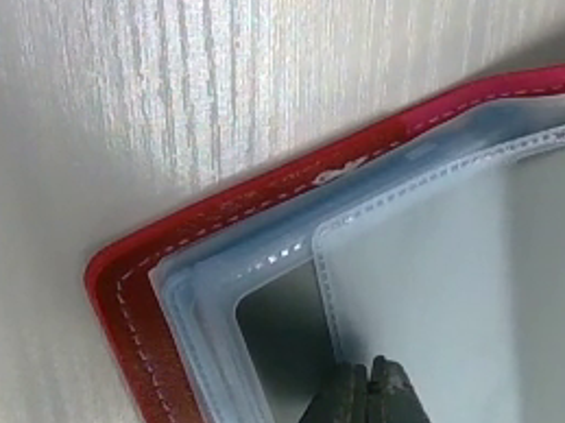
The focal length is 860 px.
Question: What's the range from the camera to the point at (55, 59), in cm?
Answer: 11.6 cm

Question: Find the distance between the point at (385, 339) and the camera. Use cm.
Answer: 14.9 cm

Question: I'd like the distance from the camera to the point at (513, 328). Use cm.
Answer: 16.1 cm

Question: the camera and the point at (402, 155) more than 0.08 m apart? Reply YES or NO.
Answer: YES

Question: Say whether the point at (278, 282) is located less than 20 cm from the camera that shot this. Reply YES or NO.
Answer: YES

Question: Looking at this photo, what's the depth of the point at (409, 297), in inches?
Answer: 5.8 in

